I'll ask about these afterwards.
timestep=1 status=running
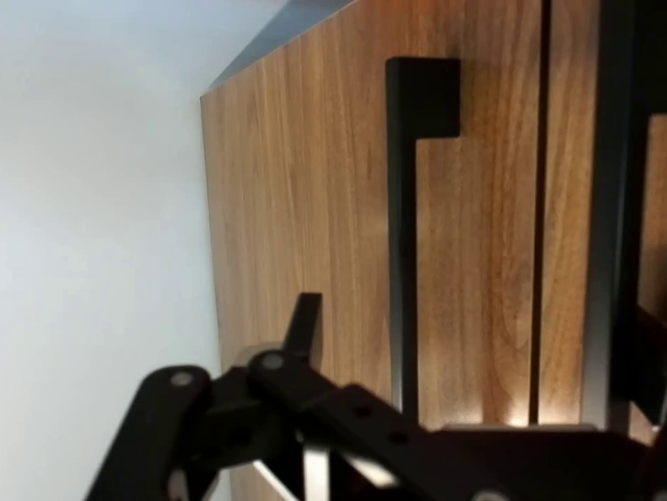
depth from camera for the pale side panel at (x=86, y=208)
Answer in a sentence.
The depth of the pale side panel at (x=86, y=208) is 69 cm.
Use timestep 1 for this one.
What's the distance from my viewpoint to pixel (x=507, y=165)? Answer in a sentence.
The depth at pixel (x=507, y=165) is 21 cm.
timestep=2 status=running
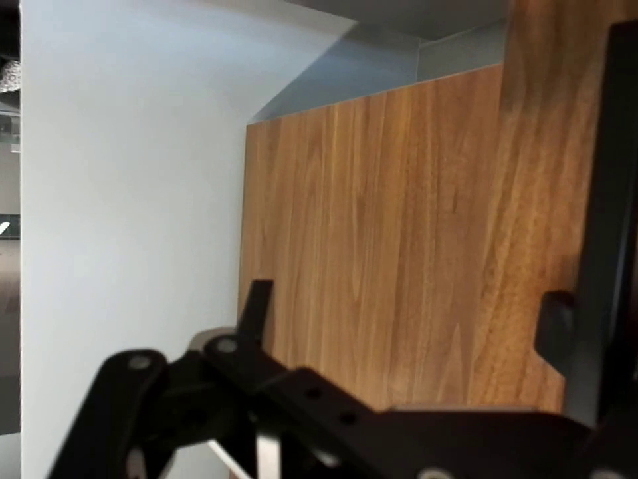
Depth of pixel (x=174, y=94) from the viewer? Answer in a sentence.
The picture puts pixel (x=174, y=94) at a depth of 73 cm.
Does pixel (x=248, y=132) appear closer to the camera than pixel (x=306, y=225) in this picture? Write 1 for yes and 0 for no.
0
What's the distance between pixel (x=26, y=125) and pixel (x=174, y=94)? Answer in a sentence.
The vector from pixel (x=26, y=125) to pixel (x=174, y=94) has a length of 20 cm.
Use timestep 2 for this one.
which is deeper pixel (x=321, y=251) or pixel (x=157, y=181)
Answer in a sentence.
Looking at pixel (x=321, y=251) and pixel (x=157, y=181), the one further back is pixel (x=157, y=181).
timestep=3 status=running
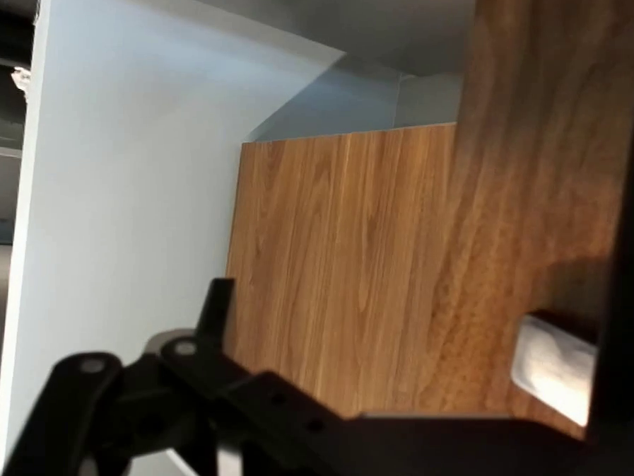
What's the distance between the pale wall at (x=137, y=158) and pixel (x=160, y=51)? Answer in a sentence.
The estimated distance from pixel (x=160, y=51) to the pale wall at (x=137, y=158) is 17 cm.
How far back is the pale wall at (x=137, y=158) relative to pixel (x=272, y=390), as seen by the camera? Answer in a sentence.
Along the optical axis, the pale wall at (x=137, y=158) lies beyond pixel (x=272, y=390) by 68 cm.
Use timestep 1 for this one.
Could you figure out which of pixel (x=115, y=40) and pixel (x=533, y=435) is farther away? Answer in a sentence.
Between pixel (x=115, y=40) and pixel (x=533, y=435), the more distant from the lens is pixel (x=115, y=40).
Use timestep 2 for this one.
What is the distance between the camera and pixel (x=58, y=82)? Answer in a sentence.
The z-distance from the camera to pixel (x=58, y=82) is 66 cm.
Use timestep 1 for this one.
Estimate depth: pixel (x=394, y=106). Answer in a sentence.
The distance between the camera and pixel (x=394, y=106) comes out to 22 cm.
